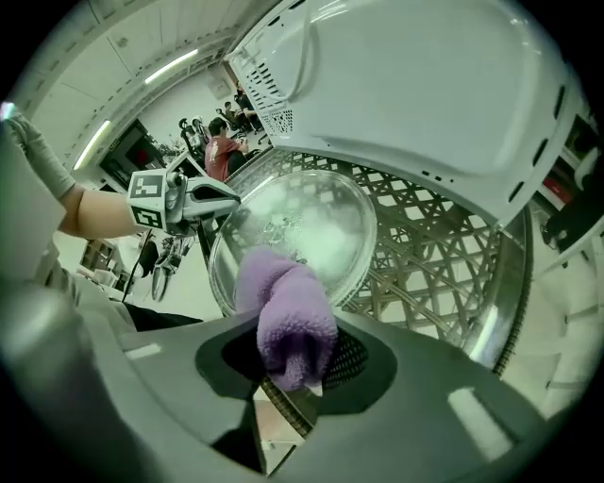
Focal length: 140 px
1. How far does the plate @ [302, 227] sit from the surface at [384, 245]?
~4.4 inches.
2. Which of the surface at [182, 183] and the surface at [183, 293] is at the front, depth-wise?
The surface at [182, 183].
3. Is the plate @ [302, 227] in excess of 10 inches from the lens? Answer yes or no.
No.
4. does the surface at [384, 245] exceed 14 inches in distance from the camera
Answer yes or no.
No.
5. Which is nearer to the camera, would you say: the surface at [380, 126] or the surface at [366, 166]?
The surface at [380, 126].
